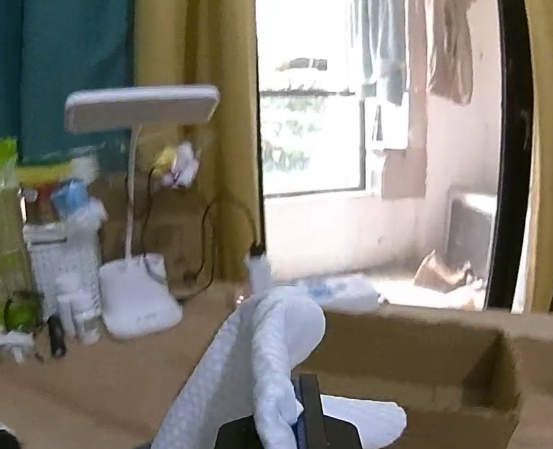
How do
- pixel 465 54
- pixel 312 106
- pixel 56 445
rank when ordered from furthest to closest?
pixel 312 106 > pixel 465 54 > pixel 56 445

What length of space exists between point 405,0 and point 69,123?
170.5 centimetres

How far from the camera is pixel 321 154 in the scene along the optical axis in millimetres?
2526

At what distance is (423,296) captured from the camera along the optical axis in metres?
2.14

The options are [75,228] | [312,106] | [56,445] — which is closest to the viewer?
[56,445]

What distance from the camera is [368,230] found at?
102.25 inches

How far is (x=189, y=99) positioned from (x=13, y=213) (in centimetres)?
30.5

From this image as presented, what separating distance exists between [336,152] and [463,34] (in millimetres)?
1187

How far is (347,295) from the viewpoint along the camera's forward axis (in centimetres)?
54.3

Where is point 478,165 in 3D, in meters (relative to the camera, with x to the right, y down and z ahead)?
(1.258, -0.401, 2.409)

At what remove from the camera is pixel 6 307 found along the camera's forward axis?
476 millimetres

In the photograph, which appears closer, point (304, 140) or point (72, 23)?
point (72, 23)

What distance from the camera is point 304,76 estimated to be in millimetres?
2292

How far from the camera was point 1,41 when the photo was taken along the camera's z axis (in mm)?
608

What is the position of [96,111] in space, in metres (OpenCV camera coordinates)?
(-0.165, -0.108, 0.353)

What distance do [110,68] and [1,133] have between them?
0.24 metres

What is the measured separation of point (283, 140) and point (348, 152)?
414mm

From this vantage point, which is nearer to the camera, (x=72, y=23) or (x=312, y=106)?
(x=72, y=23)

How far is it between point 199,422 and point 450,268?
2.51 m

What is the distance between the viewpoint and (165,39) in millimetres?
644

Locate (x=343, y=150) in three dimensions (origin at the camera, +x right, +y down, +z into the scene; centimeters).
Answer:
(41.0, -45.8, 254.0)

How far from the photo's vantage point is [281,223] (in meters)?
2.46
